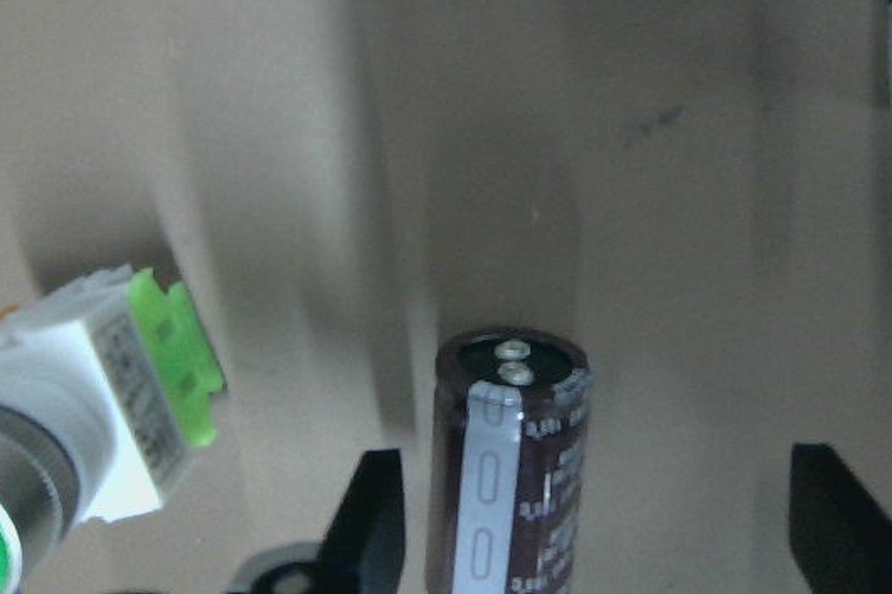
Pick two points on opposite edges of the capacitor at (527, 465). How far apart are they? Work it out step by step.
True size ≈ 2.7 cm
Endpoints: (433, 461), (581, 468)
Apparent size = √((581 − 433)² + (468 − 461)²) = 148 px
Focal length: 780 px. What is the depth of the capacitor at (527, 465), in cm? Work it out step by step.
Distance = focal length × true size ÷ apparent size = 780 × 2.7 ÷ 148 = 14.2 cm
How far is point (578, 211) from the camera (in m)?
0.155
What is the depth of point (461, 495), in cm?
13.9
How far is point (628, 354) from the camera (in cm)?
16.3
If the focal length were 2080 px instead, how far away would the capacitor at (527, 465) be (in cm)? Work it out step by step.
Distance = focal length × true size ÷ apparent size = 2080 × 2.7 ÷ 148 = 37.9 cm
